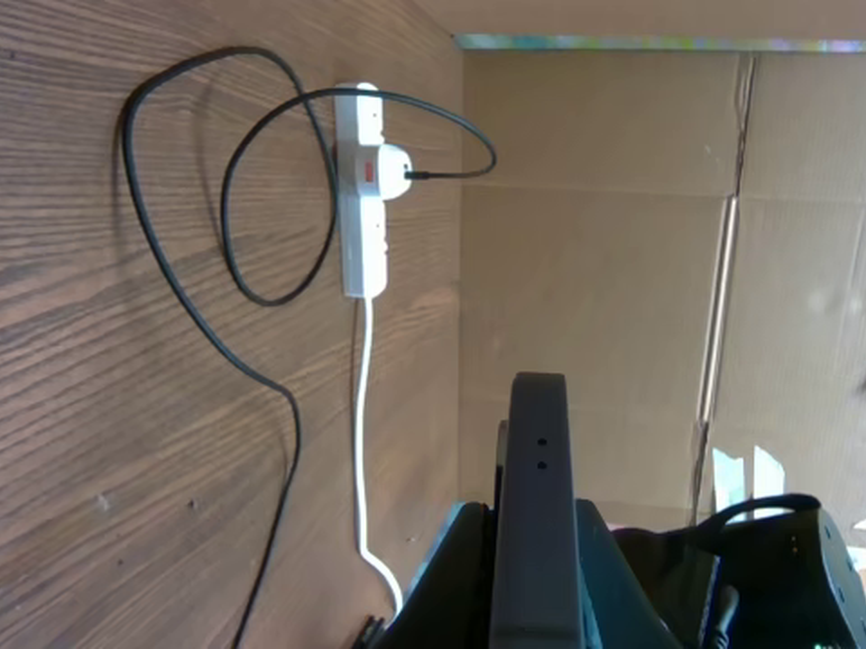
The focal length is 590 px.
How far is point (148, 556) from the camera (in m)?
0.36
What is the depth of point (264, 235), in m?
0.46
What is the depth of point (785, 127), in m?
0.87
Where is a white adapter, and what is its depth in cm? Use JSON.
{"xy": [374, 163], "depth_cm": 54.2}
